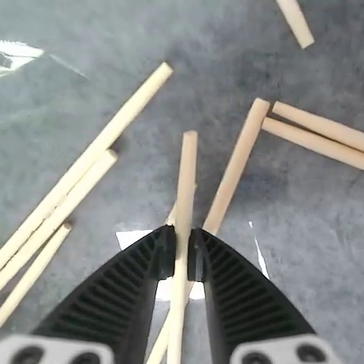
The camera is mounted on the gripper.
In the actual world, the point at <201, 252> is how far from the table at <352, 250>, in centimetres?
My estimate is 6.4 cm.
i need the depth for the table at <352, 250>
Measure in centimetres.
It's 13.4 cm away.
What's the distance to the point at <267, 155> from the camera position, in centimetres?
Somewhere near 13.1 cm.
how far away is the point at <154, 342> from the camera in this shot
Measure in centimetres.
16.6 cm or so.
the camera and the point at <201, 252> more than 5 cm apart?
yep
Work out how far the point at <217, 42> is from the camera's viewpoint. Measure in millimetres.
About 123 mm from the camera.
